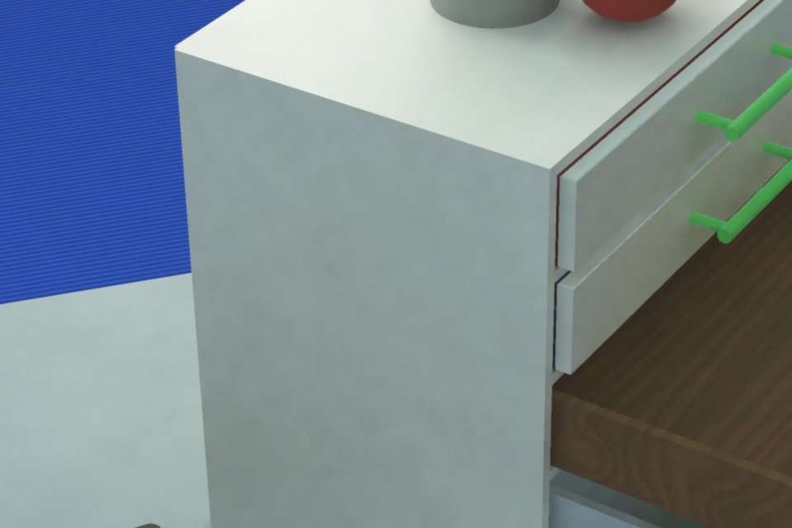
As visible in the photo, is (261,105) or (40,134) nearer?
(261,105)

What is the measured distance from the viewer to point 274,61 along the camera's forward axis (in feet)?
5.198

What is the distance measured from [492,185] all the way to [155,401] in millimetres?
557

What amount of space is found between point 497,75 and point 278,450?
34.8 cm

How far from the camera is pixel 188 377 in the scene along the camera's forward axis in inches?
78.25

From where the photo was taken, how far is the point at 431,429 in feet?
5.359

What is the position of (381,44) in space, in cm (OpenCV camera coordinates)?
(-1.0, -14.7, 160.1)

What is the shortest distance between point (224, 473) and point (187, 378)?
0.705 feet

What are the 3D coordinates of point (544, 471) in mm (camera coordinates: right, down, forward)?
(100, 139, 1593)

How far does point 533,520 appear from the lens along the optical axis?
5.312 feet

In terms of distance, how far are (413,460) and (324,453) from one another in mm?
81

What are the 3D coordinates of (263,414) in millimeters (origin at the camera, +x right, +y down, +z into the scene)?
(-96, 109, 1728)

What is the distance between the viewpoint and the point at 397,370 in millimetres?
1625

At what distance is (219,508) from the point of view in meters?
1.810

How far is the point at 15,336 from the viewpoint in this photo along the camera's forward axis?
2042mm

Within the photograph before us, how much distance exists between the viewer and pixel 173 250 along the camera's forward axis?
349.8 centimetres

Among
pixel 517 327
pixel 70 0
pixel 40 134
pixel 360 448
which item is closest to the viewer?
pixel 517 327

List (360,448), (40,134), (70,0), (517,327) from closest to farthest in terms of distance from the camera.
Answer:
(517,327), (360,448), (40,134), (70,0)

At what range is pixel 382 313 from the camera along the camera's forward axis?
1.607 m

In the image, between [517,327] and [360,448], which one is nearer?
[517,327]

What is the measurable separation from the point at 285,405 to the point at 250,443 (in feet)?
0.196

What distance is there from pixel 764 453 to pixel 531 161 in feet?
0.947

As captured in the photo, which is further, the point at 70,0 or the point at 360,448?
the point at 70,0
